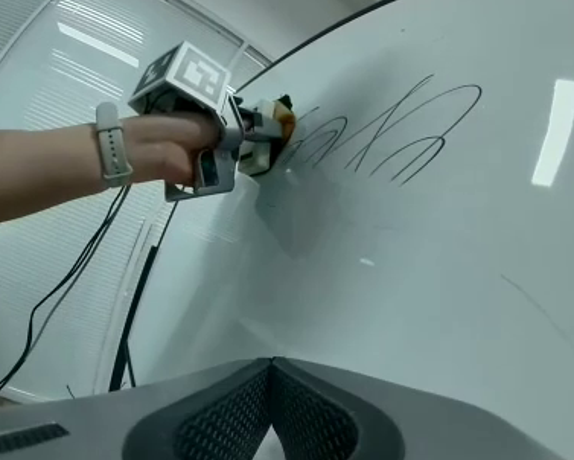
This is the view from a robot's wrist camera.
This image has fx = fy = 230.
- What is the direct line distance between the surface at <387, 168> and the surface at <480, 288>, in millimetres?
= 121
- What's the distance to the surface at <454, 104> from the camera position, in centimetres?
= 16
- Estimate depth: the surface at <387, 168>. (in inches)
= 7
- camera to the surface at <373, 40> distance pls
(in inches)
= 11
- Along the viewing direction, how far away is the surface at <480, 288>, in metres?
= 0.11
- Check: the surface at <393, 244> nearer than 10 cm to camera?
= No
